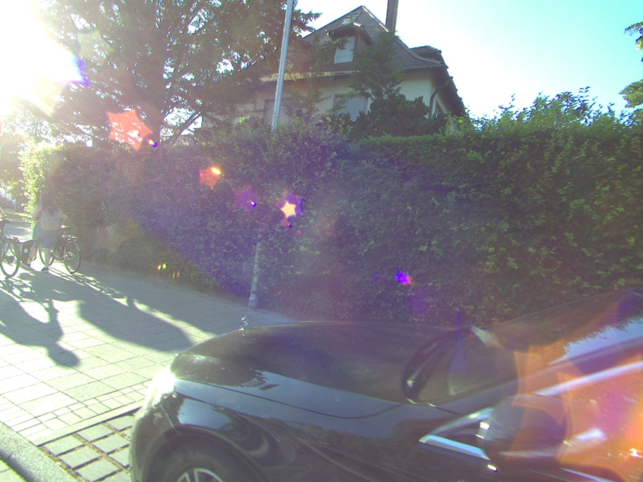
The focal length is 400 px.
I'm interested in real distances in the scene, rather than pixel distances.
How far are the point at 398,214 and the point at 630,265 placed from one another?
2819 millimetres

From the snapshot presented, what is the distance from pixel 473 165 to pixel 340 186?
207 cm

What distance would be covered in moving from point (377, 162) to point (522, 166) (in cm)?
207

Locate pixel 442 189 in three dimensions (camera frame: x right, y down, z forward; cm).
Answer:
(166, -68, 544)

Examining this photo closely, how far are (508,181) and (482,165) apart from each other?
0.39 meters

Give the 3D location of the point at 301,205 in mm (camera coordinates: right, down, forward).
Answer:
(-320, -566, 6549)

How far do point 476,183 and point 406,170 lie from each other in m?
1.09

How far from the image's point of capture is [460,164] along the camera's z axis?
17.0 ft

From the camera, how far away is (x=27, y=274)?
8.16 metres

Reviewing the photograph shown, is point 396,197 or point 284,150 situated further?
point 284,150

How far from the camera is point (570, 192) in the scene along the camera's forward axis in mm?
4468

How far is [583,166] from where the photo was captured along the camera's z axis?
4.38m

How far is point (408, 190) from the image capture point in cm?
554

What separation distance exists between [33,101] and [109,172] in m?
4.81

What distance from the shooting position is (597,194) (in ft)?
14.0

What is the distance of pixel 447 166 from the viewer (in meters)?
5.29

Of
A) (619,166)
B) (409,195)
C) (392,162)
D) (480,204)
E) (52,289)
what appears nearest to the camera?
(619,166)

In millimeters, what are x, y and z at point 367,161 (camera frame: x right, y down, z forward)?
(706, -1163, 6053)

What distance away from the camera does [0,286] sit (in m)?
6.82

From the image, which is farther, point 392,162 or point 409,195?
point 392,162

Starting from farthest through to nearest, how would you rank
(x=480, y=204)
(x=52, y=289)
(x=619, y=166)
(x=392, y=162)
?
1. (x=52, y=289)
2. (x=392, y=162)
3. (x=480, y=204)
4. (x=619, y=166)

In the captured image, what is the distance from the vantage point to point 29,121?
3391 cm

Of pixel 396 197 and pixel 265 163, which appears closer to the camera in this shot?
pixel 396 197
